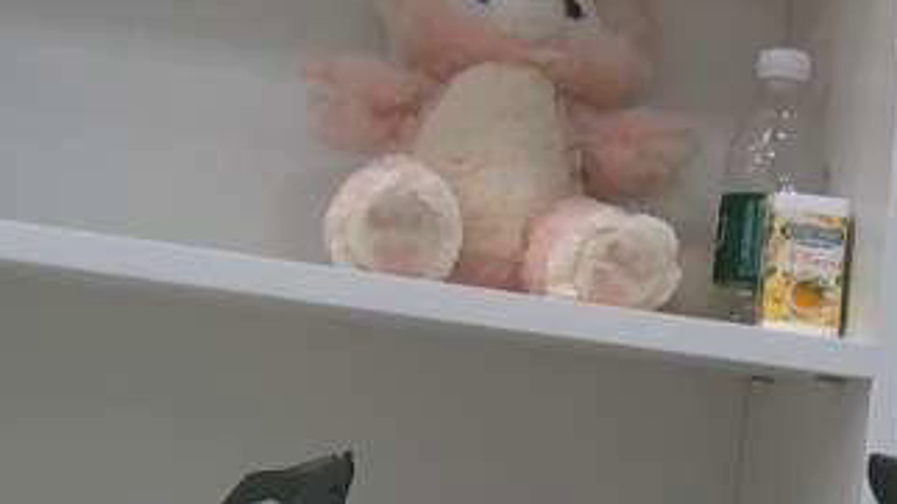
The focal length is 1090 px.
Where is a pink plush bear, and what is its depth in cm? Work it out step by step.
Pixel: (502, 126)
Edge pixels: (311, 83), (690, 130)
Apparent size = √((690 − 311)² + (130 − 83)²) = 382 px
Real size ≈ 23.7 cm
Distance = focal length × real size / apparent size = 1090 × 23.7 / 382 = 67.6 cm
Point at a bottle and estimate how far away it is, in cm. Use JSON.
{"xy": [775, 154], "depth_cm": 65.6}
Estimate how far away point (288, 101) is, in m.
0.775
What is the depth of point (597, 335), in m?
0.532
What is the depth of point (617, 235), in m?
0.576
